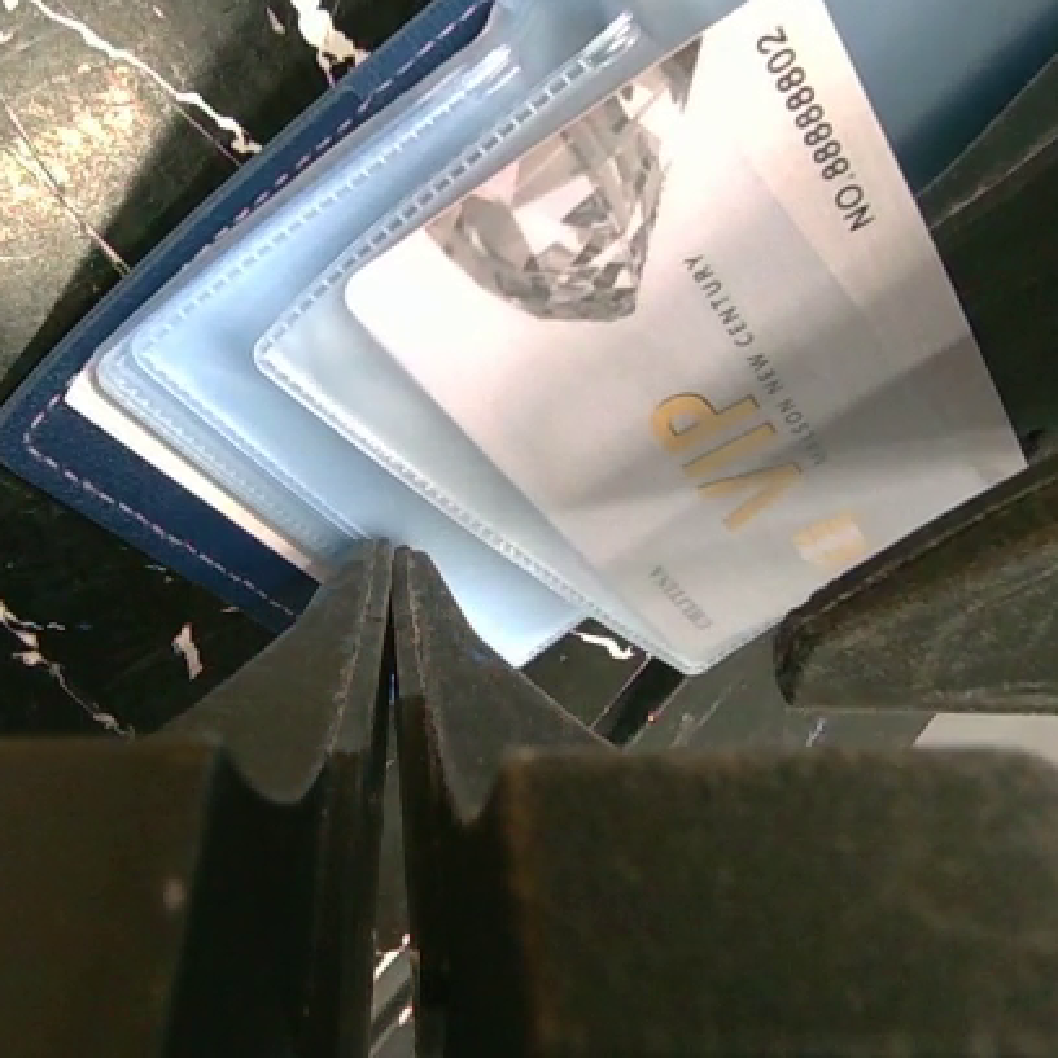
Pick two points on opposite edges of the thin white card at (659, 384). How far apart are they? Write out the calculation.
True span ≈ 5.8 cm
Edge pixels: (515, 481), (916, 213)
Apparent span = √((916 − 515)² + (481 − 213)²) = 482 px
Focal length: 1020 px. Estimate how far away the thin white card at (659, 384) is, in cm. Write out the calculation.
Depth = focal length × true span ÷ apparent span = 1020 × 5.8 ÷ 482 = 12.3 cm
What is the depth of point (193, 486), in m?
0.129
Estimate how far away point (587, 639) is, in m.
0.200
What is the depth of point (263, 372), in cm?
12.1
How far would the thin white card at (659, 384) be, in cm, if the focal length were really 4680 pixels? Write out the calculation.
Depth = focal length × true span ÷ apparent span = 4680 × 5.8 ÷ 482 = 56.3 cm
